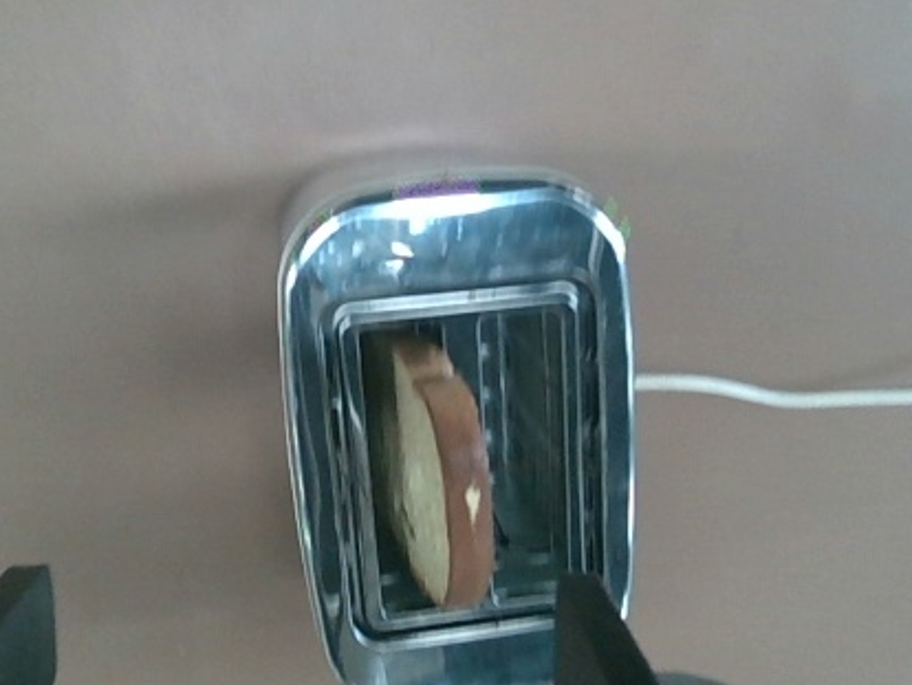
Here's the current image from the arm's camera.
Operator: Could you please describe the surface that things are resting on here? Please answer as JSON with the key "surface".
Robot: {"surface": "a plain, smooth brownish surface"}
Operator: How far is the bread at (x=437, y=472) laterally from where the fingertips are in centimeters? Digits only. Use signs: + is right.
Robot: 3.8
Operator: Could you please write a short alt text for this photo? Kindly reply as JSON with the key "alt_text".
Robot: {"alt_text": "A slice of bread in a shiny metal toaster, seen from above"}
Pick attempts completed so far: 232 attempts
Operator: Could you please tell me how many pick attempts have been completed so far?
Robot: So far, 232 pick attempts have been completed.
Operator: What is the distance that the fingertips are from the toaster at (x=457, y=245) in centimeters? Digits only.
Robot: 21.7
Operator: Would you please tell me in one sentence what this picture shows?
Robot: The picture shows a shiny toaster from above, with a slice of bread in its left side, a pale cord running off to the right, and dark gripper fingers at the bottom edge.
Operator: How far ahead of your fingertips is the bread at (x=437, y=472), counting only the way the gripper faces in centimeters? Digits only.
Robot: 16.8
